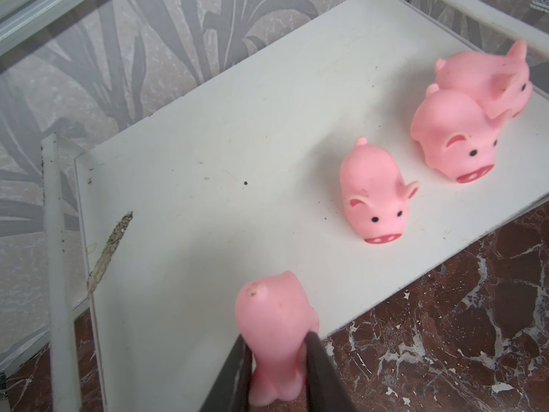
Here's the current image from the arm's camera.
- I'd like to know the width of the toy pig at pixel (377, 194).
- Around 3.7 cm
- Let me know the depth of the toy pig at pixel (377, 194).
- Around 11.1 cm
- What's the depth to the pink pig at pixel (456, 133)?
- Around 11.0 cm
